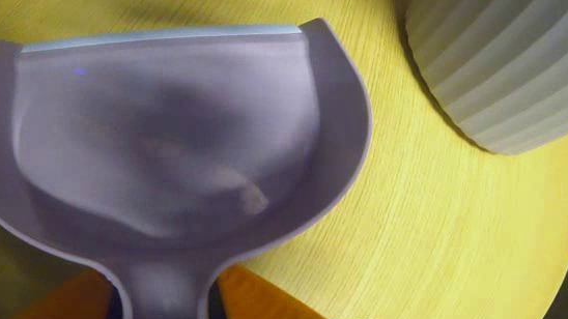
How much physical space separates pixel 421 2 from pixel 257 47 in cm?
15.9

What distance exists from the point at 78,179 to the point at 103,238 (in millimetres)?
37

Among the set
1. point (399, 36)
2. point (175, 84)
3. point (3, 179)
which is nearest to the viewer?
point (3, 179)

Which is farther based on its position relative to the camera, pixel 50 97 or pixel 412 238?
pixel 412 238

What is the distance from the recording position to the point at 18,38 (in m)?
0.164

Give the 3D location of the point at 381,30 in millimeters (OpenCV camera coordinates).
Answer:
(90, -114, 252)

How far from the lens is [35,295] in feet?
0.445

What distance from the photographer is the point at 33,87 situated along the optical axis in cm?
13.9

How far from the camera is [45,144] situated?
0.449 feet

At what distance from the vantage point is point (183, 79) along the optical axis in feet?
0.536

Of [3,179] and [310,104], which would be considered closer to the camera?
[3,179]

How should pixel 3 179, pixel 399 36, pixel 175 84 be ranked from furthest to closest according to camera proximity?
pixel 399 36, pixel 175 84, pixel 3 179

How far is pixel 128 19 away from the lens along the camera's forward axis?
0.630 ft

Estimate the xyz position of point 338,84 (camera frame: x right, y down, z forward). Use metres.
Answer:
(0.029, -0.041, 0.163)

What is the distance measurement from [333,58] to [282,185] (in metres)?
0.077

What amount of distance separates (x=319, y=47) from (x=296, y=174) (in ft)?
0.257

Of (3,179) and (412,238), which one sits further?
(412,238)

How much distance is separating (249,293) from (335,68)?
12.4cm

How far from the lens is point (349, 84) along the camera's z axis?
15.6 centimetres

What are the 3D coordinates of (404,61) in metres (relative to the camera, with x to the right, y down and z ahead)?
(0.104, -0.082, 0.249)

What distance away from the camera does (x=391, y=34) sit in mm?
255

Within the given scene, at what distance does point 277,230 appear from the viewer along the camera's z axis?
0.133 meters

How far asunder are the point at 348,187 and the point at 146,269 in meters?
0.084
